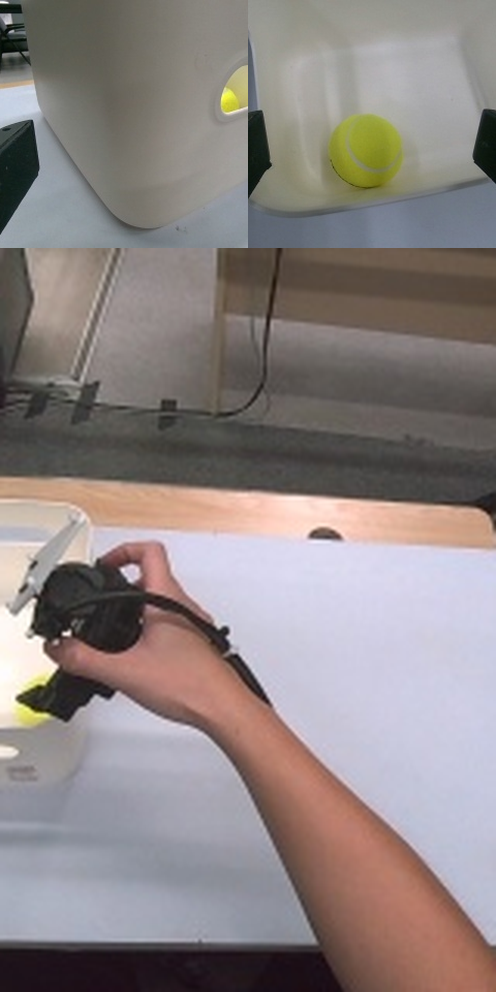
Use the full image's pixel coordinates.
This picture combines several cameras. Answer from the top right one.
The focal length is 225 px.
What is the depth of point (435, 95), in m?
0.27
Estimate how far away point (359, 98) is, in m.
0.26
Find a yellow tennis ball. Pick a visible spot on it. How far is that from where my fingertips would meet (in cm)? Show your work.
Where the fingertips would meet: pixel (372, 141), depth ≈ 11.2 cm
Yellow tennis ball: pixel (366, 150), depth ≈ 20.3 cm
Ahead = object depth - fingertip depth = 20.3 - 11.2 = 9.1 cm
Right of the fingertips ≈ 0.2 cm
Down from the fingertips ≈ 1.5 cm
Distance = sqrt(ahead^2 + right^2 + down^2) = sqrt(9.1^2 + 0.2^2 + 1.5^2) = 9.2 cm
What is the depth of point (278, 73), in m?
0.23
